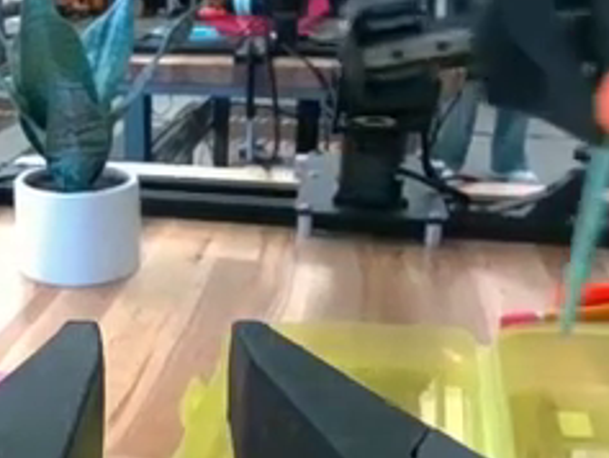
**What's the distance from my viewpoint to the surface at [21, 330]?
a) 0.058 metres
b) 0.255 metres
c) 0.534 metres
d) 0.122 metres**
c)

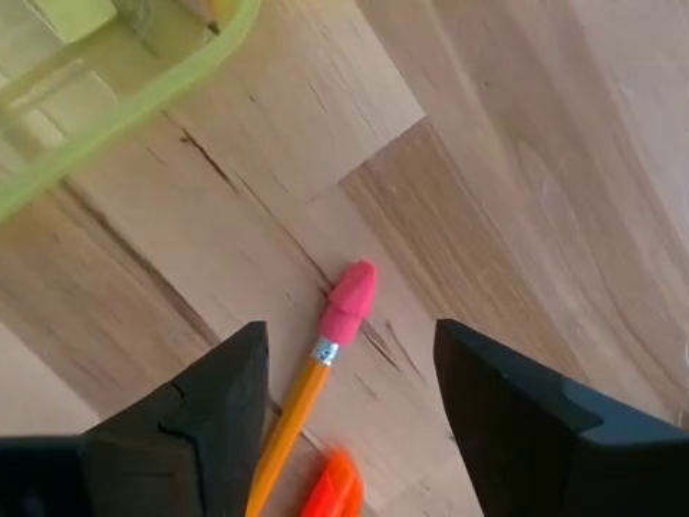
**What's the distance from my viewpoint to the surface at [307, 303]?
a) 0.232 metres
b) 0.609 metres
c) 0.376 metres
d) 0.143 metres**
d)

